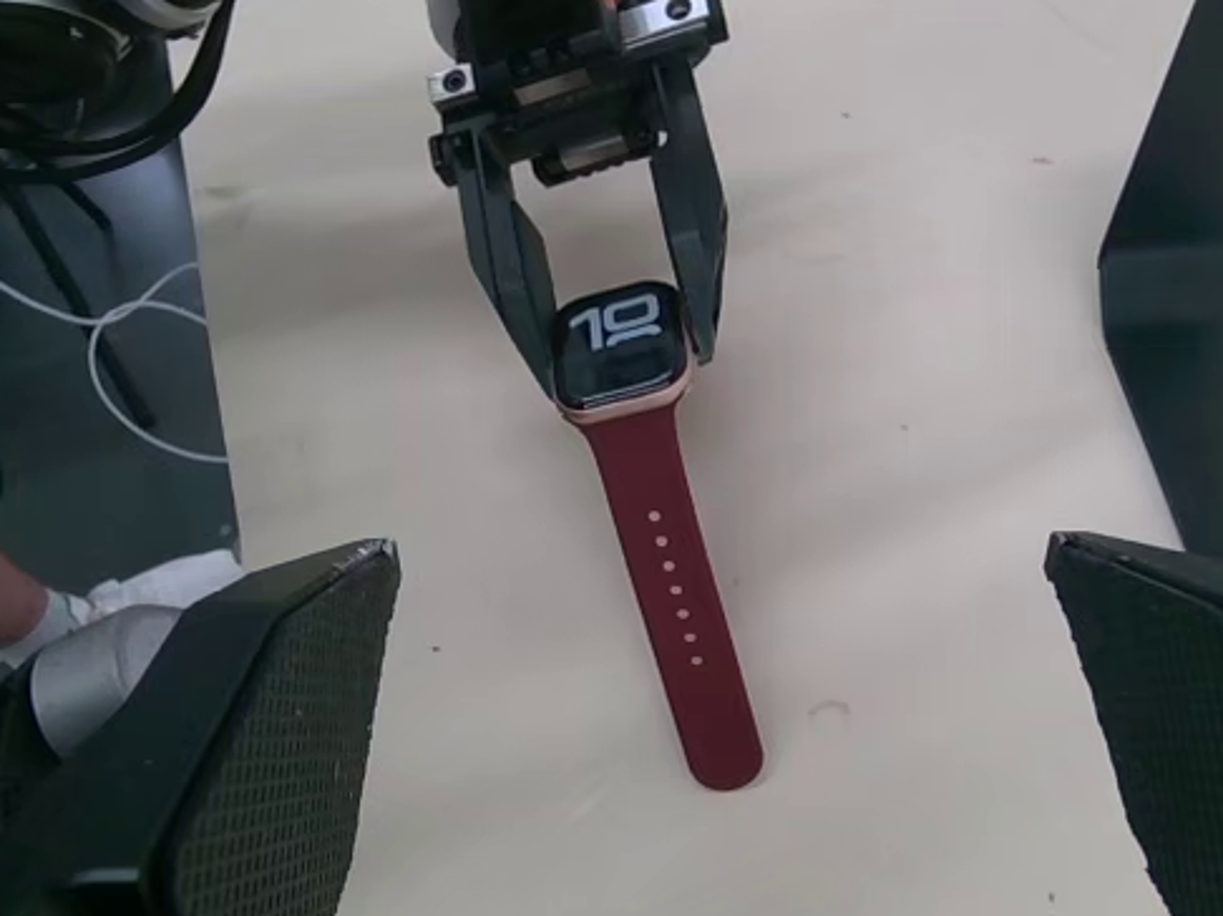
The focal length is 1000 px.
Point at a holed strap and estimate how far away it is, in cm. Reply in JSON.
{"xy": [670, 622], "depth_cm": 23.9}
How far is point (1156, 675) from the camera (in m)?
0.083
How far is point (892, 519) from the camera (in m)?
0.285
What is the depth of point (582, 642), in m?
0.273
